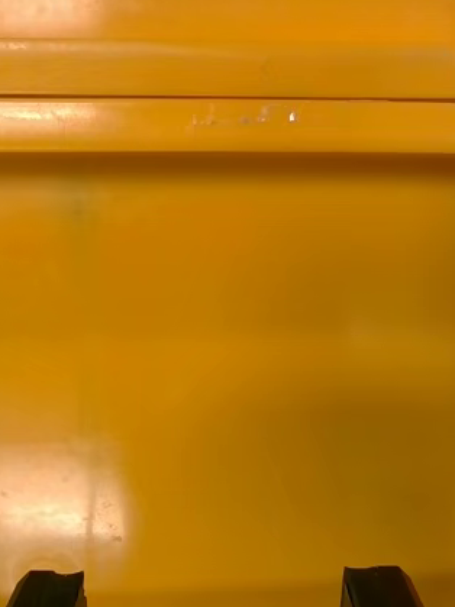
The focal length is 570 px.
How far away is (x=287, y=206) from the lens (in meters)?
0.24

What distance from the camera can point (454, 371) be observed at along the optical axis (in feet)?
0.91

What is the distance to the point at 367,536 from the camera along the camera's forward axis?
0.987ft

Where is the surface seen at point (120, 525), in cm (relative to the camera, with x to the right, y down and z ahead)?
(-5.4, 11.3, 28.5)

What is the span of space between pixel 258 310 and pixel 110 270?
0.223ft

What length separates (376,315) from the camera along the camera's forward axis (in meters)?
0.26

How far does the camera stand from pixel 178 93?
0.17 metres

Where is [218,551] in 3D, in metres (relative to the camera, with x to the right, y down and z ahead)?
(-0.005, 0.131, 0.295)

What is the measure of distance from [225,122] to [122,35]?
0.264 feet

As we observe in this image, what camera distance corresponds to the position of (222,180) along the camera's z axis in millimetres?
240

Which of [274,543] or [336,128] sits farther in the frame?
[274,543]

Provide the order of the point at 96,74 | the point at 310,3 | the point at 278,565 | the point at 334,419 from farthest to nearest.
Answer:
the point at 278,565, the point at 334,419, the point at 310,3, the point at 96,74

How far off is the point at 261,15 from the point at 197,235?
0.09 m

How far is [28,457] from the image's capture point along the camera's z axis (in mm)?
270

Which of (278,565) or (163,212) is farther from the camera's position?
(278,565)

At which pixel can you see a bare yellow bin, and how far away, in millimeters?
(236, 306), 256 millimeters

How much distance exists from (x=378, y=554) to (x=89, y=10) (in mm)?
296

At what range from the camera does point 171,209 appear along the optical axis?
0.792 feet
